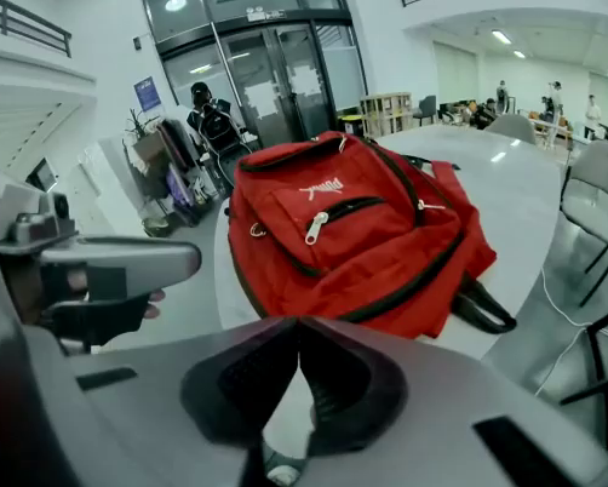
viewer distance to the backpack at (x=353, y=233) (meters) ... 0.22
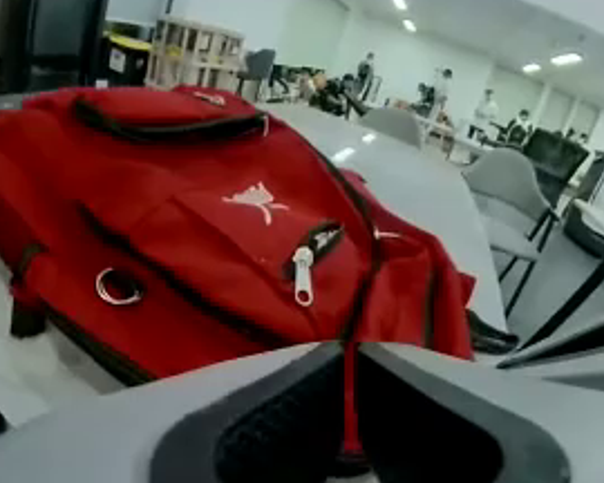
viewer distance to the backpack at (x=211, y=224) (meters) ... 0.23
